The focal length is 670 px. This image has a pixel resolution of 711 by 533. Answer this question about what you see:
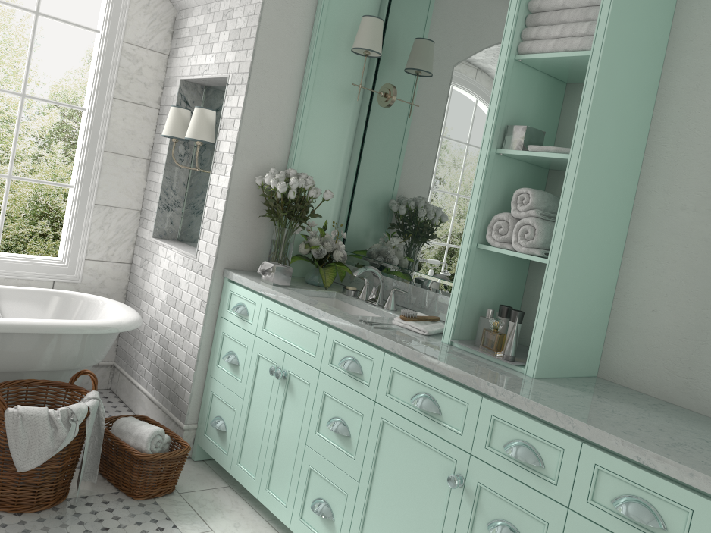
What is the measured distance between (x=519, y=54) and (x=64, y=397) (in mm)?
2763

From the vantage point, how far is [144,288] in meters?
4.61

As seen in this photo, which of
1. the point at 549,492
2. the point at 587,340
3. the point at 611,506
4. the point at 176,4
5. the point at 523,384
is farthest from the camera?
the point at 176,4

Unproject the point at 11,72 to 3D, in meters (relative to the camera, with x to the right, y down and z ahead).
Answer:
(-4.43, -2.50, 8.58)

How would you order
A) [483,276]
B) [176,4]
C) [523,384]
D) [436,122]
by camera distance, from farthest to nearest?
[176,4], [436,122], [483,276], [523,384]

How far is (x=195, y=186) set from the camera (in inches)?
180

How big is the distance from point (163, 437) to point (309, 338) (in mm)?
960

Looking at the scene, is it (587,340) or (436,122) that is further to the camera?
(436,122)

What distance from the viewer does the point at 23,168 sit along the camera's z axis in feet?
29.2

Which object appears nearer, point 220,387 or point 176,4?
point 220,387

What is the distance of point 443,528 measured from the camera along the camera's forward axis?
249 centimetres

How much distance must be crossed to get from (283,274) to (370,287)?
58 cm

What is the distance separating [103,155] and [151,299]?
1.04m

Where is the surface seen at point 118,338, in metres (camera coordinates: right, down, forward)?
(-1.70, 0.52, 4.87)

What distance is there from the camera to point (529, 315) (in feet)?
10.3

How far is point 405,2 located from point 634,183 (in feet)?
6.43

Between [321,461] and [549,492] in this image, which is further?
[321,461]

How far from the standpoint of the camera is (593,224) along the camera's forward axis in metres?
2.62

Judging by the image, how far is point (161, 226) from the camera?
460cm

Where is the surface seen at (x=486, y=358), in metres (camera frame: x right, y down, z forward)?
(0.54, 0.37, 2.77)

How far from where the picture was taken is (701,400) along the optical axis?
8.25 feet

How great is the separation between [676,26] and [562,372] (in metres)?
1.48

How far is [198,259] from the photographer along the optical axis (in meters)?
4.02
